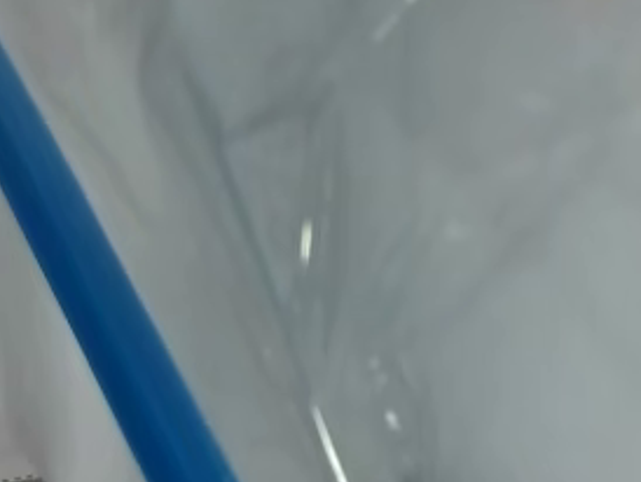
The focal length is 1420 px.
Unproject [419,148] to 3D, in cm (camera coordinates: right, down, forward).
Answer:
(2.3, -2.1, 32.8)

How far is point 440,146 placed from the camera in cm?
32.4

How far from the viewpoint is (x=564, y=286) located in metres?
0.298

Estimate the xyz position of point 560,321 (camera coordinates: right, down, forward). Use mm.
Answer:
(51, 17, 299)

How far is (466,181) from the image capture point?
1.042 feet

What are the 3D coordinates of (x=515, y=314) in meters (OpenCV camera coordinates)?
(0.042, 0.016, 0.307)

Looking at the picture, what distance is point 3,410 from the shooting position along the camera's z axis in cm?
68.3

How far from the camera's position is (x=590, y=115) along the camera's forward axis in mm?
292

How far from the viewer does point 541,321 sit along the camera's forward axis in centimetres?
30.2

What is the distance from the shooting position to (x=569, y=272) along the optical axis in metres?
0.297

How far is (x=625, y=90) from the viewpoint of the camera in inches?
11.19

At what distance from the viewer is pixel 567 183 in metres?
0.297
